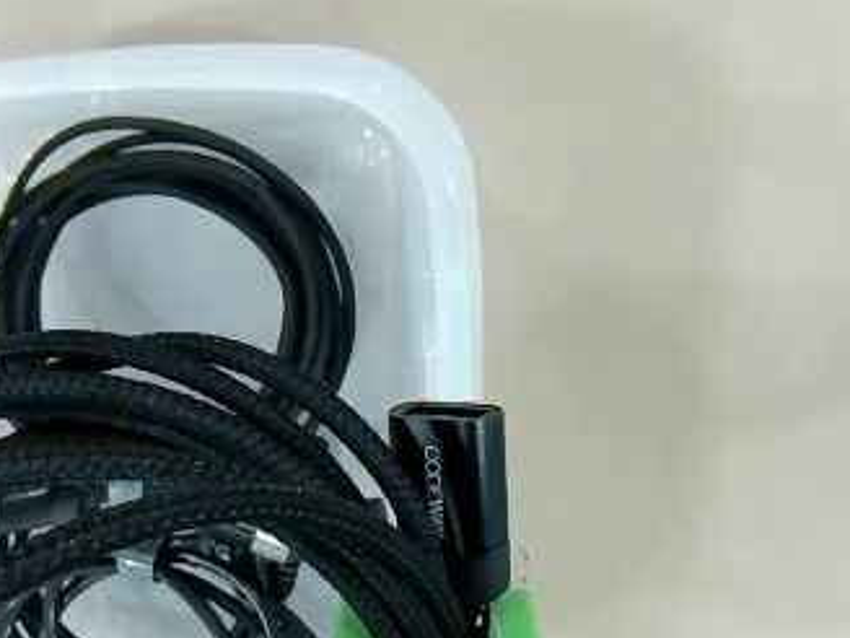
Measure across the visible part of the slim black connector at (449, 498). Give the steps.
Real size ≈ 2.8 cm
Endpoints: (446, 404), (453, 590)
Apparent size = √((453 - 446)² + (590 - 404)²) = 186 px
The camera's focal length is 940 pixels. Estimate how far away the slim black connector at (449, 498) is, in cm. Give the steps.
Distance = focal length × real size / apparent size = 940 × 2.8 / 186 = 14.2 cm
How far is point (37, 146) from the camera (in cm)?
29.8
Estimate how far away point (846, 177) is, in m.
0.303
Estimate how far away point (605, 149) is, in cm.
30.5
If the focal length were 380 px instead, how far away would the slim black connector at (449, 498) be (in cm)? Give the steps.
Distance = focal length × real size / apparent size = 380 × 2.8 / 186 = 5.7 cm
